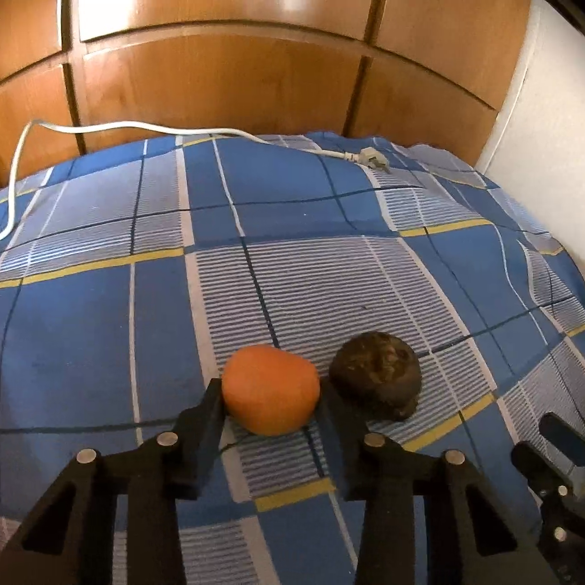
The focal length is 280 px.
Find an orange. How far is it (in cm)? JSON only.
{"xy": [270, 386], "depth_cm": 9.4}
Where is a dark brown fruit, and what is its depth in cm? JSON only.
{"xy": [375, 370], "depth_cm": 11.4}
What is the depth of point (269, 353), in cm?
10.6
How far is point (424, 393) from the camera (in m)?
0.135
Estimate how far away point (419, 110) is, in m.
0.321
